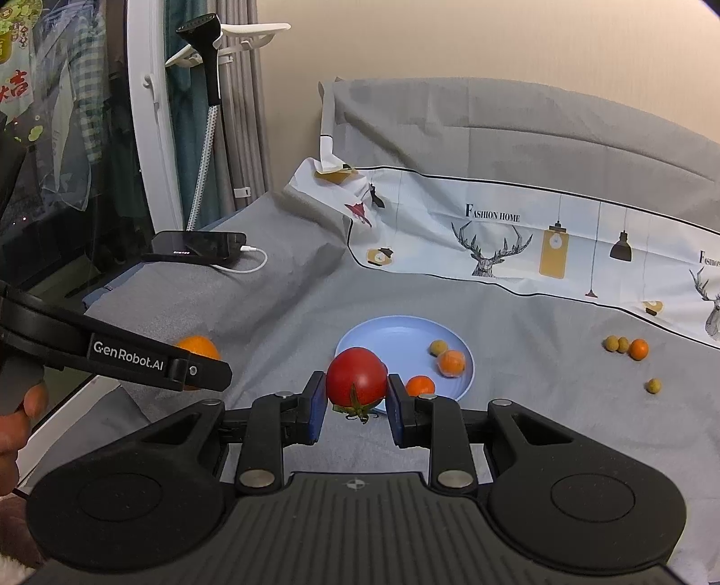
Could you estimate how far pixel (x=609, y=248) is from the camera?
a. 57.8 cm
b. 29.6 cm

a.

Range to pixel (x=599, y=179)?
a. 104.5 cm
b. 54.7 cm
c. 199.7 cm

b.

dist pixel (x=599, y=179) to pixel (x=326, y=229)?
a. 58.6 cm
b. 109.3 cm
c. 204.1 cm

a.

What's the distance from my viewpoint to pixel (x=326, y=229)?
a. 153.4 cm
b. 96.3 cm
c. 60.4 cm
d. 244.3 cm

c.

Which one is closer to the lens, pixel (x=214, y=451) or pixel (x=319, y=497), in this image?
a. pixel (x=214, y=451)
b. pixel (x=319, y=497)

b.

Tell me the distance from the camera to pixel (x=542, y=427).
a. 7.4 cm
b. 3.7 cm

a.

Say how far pixel (x=542, y=427) is from pixel (x=319, y=497).
a. 5.9 cm
b. 8.8 cm

a.

